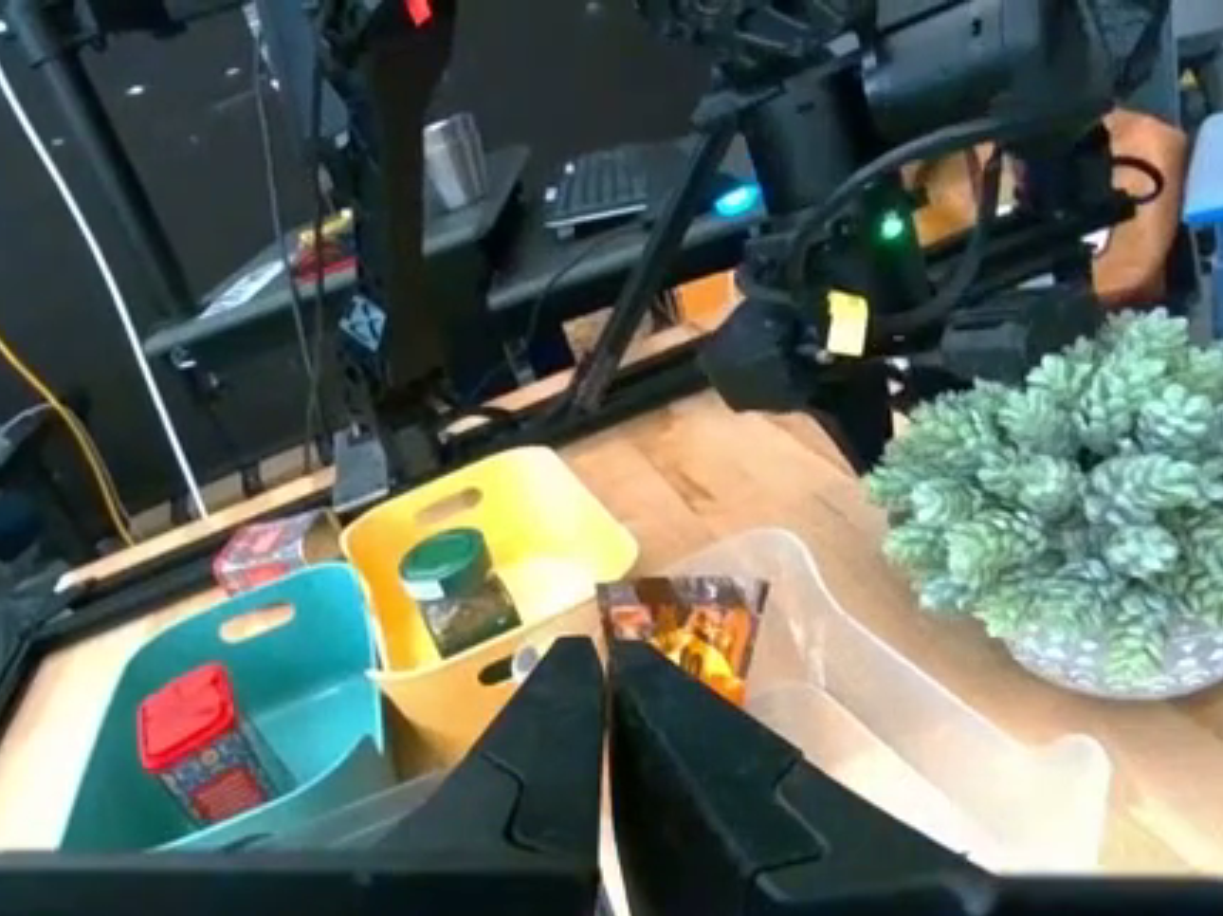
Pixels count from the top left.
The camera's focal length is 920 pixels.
How long is the green-lidded jar, as best you can tell? Report lengths in meters. Number only.
=> 0.057
Confirm or deny: the green-lidded jar is wider than 0.07 metres.
=> no
What's the distance to the green-lidded jar from the camera position? Report lengths in meters. Number only.
=> 0.430
